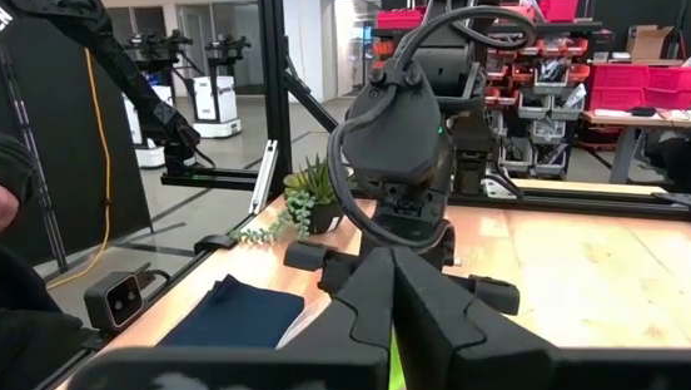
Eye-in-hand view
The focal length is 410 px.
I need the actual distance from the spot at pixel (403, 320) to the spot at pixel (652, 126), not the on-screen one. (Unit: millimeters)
approx 2271 millimeters
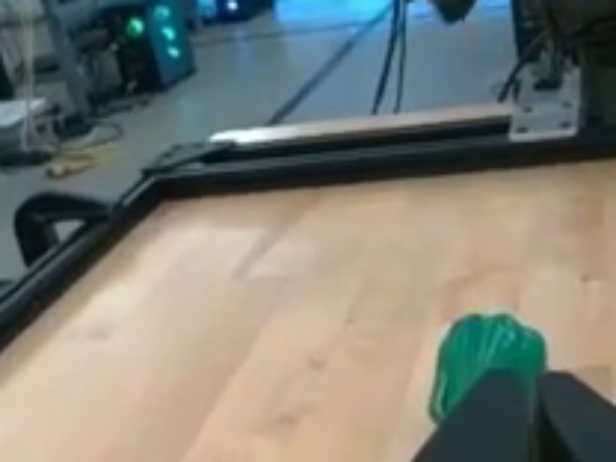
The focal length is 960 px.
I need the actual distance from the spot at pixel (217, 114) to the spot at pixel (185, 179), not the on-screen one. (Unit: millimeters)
approx 3211 millimeters
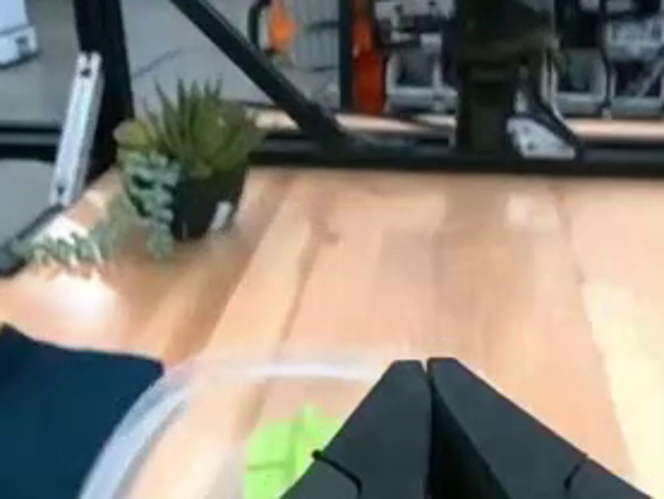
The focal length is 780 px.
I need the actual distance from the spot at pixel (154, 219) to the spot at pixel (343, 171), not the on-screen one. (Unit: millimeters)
approx 221 millimeters
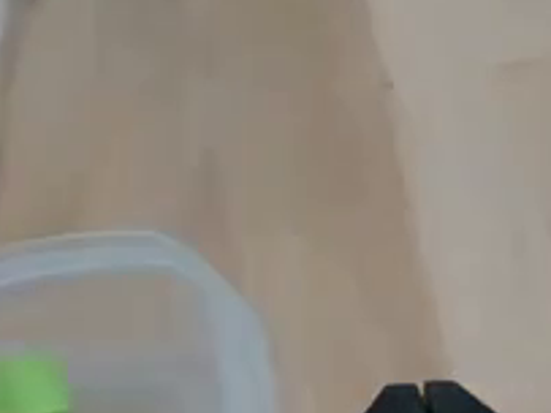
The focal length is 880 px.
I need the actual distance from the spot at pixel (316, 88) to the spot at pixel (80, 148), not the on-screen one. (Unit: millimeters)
approx 113 millimeters
